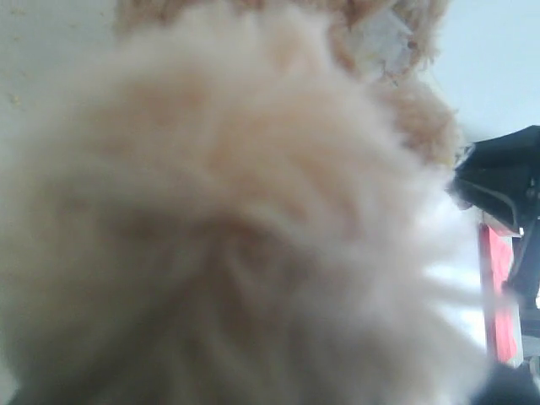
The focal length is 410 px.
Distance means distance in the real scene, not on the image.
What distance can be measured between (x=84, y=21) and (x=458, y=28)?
2.251ft

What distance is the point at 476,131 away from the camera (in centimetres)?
111.2

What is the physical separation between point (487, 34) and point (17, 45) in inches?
30.15

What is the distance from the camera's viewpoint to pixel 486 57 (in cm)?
80.1

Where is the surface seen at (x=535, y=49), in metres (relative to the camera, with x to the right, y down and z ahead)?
(0.490, -0.247, 0.771)

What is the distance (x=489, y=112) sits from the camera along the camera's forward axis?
3.319 feet

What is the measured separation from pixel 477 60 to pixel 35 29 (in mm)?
817

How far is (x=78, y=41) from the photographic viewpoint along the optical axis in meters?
0.21

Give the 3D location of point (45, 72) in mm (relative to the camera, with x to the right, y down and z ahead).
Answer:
(-106, -53, 199)

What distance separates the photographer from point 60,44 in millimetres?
206

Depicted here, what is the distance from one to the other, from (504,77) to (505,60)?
6.4 centimetres

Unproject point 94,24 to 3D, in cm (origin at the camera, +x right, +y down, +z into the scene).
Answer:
(-9.2, -8.4, 22.2)

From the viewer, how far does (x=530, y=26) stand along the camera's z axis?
0.71m

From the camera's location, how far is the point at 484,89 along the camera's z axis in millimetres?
911

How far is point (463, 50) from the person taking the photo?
78.1 centimetres

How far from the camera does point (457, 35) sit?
0.74 meters
